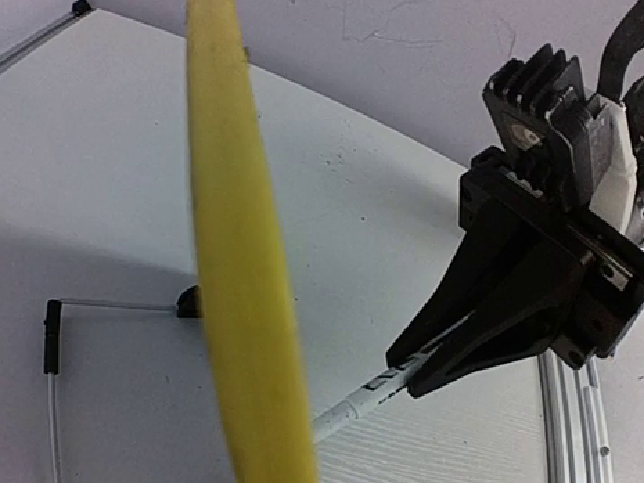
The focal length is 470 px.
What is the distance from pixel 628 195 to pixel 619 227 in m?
0.020

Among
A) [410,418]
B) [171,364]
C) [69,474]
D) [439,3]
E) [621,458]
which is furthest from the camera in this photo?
[439,3]

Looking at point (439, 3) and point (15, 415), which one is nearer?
point (15, 415)

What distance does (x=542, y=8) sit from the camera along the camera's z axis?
0.546 m

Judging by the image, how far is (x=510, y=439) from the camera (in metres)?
0.403

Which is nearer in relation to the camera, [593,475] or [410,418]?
[410,418]

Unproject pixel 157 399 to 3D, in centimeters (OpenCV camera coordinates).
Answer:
(-11.4, 10.9, 30.1)

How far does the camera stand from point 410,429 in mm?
368

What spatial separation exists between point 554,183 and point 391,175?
453mm

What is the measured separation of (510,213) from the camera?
0.190 m

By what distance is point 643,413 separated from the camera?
522 millimetres

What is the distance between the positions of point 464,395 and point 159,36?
0.600m

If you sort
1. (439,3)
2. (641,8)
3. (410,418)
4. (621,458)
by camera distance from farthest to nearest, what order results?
(439,3), (621,458), (410,418), (641,8)

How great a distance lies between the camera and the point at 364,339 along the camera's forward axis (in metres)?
0.410

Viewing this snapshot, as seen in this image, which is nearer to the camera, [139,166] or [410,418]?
[410,418]

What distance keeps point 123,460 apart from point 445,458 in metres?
0.258

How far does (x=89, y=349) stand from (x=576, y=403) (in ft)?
1.622

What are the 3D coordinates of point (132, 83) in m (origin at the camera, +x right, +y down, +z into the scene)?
(-0.223, -0.191, 0.511)

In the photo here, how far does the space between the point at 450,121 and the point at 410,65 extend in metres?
0.105

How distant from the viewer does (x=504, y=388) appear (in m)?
0.443

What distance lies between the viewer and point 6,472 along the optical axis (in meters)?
0.223

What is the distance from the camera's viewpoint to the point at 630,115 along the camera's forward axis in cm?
19.4

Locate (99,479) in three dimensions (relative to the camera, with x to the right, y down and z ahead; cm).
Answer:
(-14.0, 15.0, 24.9)
